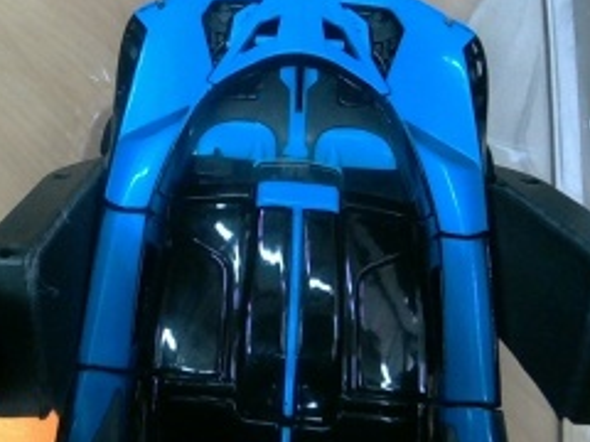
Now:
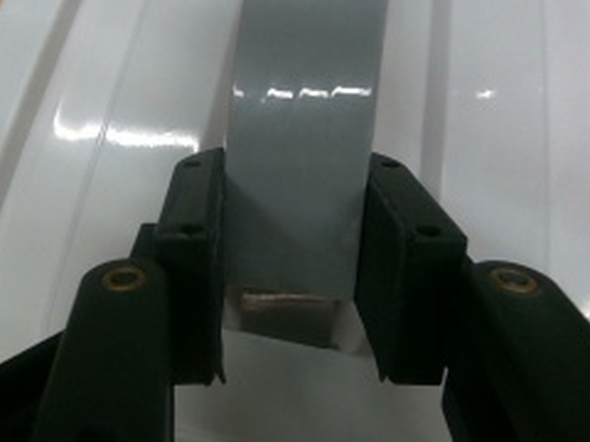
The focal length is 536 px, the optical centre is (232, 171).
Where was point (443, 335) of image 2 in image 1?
on the gripper
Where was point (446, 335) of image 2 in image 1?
on the gripper
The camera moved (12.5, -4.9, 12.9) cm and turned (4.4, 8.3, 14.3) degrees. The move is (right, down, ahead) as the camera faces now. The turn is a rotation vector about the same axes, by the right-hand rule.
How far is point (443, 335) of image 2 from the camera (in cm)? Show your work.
Match in image 1: it moves with the camera, so can't triangulate
Depth ≈ 7.5 cm
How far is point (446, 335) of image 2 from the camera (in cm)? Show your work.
Match in image 1: it moves with the camera, so can't triangulate
Depth ≈ 7.4 cm
